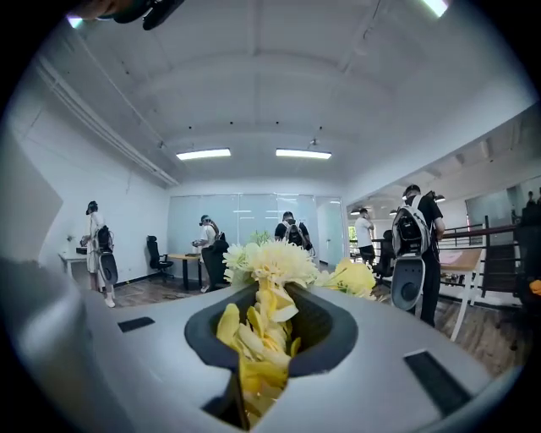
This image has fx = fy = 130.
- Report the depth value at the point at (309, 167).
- 164.9 in or so.
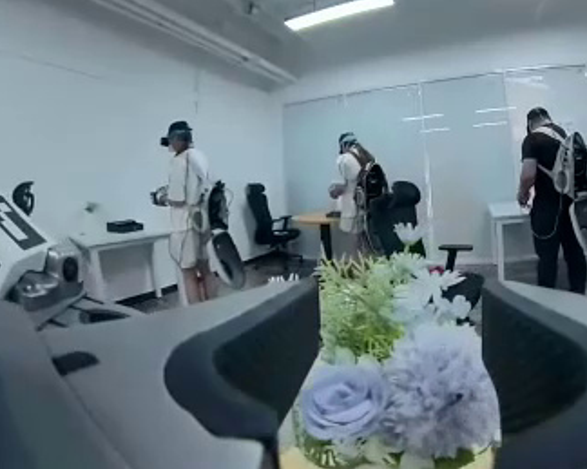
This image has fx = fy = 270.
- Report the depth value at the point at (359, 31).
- 133.6 in or so.
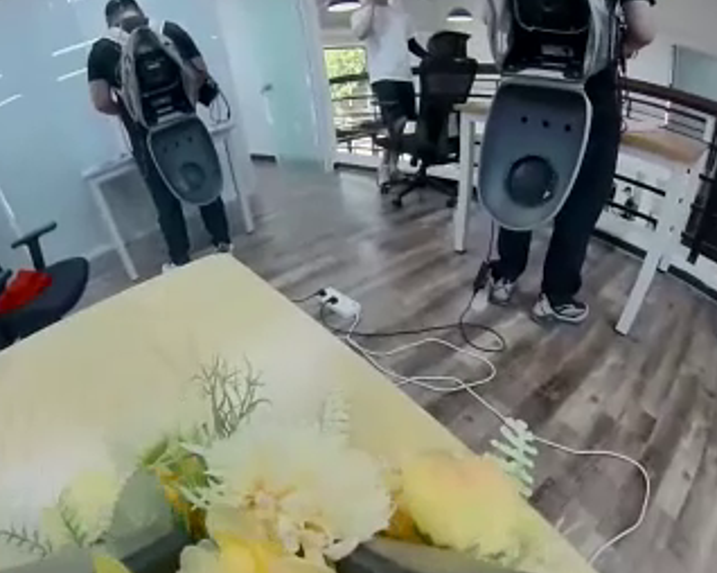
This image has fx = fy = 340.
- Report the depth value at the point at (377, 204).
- 116.4 in or so.
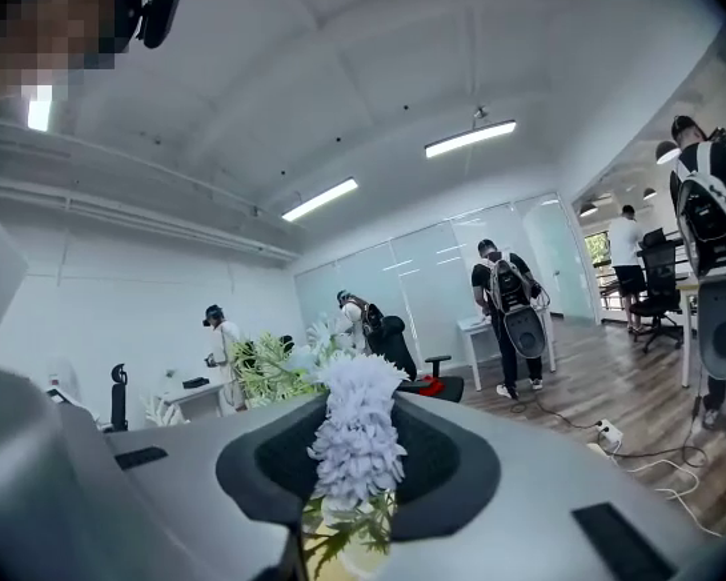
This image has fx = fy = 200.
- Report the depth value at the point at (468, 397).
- 82.6 in or so.
